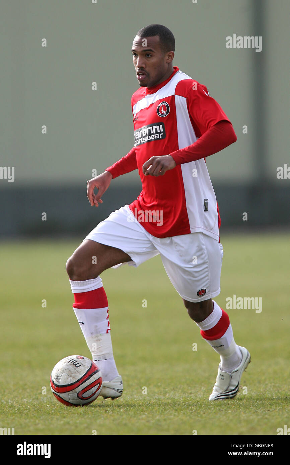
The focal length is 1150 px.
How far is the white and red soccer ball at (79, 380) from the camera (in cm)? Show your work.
Endpoints: (49, 380), (102, 380)
Actual size ≈ 30.1 cm
Apparent size = 102 - 49 = 53 px
Distance = focal length × actual size / apparent size = 1150 × 30.1 / 53 = 653.1 cm
